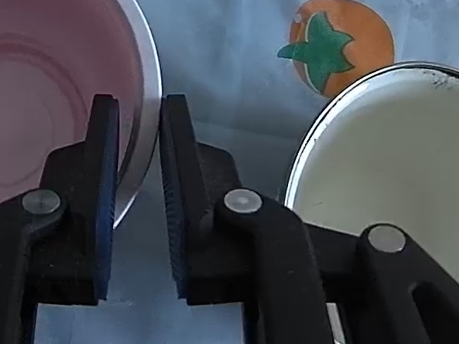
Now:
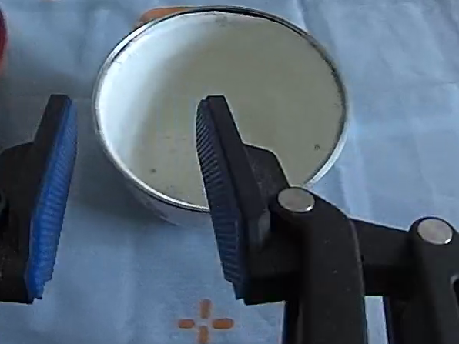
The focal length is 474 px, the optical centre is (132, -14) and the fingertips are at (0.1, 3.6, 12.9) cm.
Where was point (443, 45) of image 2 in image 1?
out of view
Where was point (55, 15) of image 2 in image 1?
out of view
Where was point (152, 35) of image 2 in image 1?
[363, 89]
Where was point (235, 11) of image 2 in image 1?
[455, 72]
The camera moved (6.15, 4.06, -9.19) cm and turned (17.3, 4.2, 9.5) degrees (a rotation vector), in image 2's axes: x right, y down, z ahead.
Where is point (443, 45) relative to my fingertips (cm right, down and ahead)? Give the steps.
In image 1: out of view, so can't triangulate
Estimated depth ≈ 24.6 cm
Right of the camera ≈ 19.2 cm
Down from the camera ≈ 3.6 cm
From the fingertips = (right, down, depth) - fingertips = (19.2, 3.6, 24.6) - (0.1, 3.6, 12.9) = (19.1, 0.0, 11.7) cm
Between the fingers? no
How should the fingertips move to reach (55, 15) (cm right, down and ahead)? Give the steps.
In image 1: out of view, so can't triangulate
Estimated depth ≈ 30.5 cm
Right of the camera = (x - centre x) * depth / focal length = (55 - 132) * 30.5 / 474 = -5.0 cm
Down from the camera = (y - centre y) * depth / focal length = (15 - (-14)) * 30.5 / 474 = 1.9 cm
From the fingertips = (right, down, depth) - fingertips = (-5.0, 1.9, 30.5) - (0.1, 3.6, 12.9) = (-5.1, -1.7, 17.6) cm
Between the fingers? no
